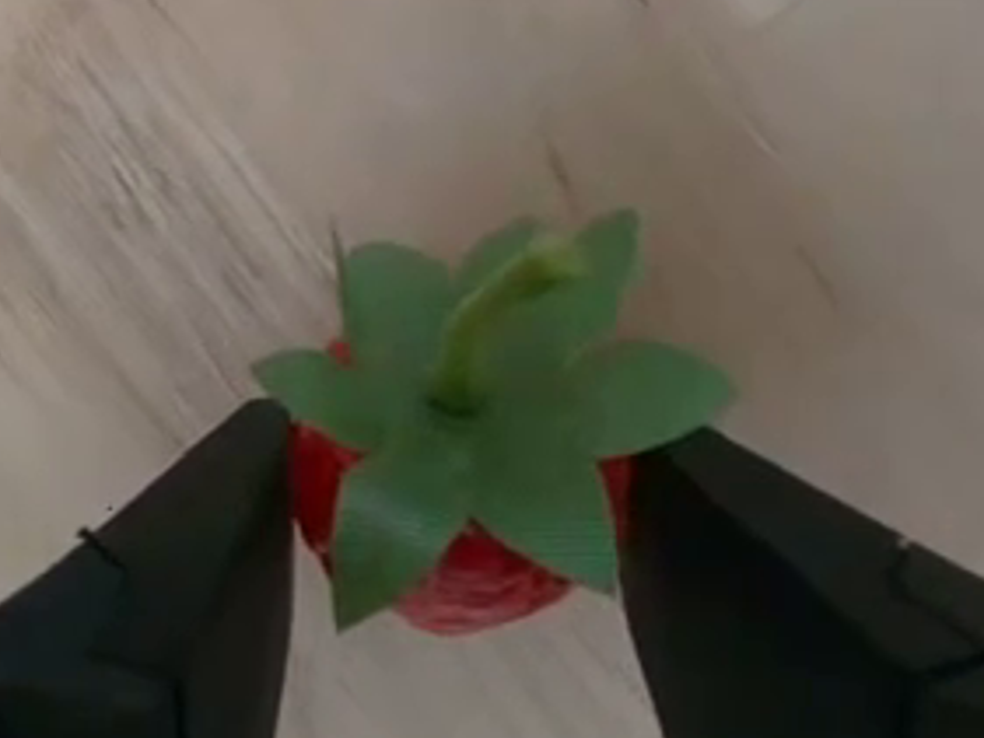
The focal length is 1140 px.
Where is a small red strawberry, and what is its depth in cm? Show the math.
Position in the image: (463, 407)
Endpoints: (462, 267), (552, 602)
Apparent size = sqrt((552 - 462)^2 + (602 - 267)^2) = 347 px
Actual size: about 3.1 cm
Distance from the camera = focal length * actual size / apparent size = 1140 * 3.1 / 347 = 10.2 cm
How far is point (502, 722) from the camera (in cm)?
12.6
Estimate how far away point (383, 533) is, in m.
0.086
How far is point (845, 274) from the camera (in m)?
0.113
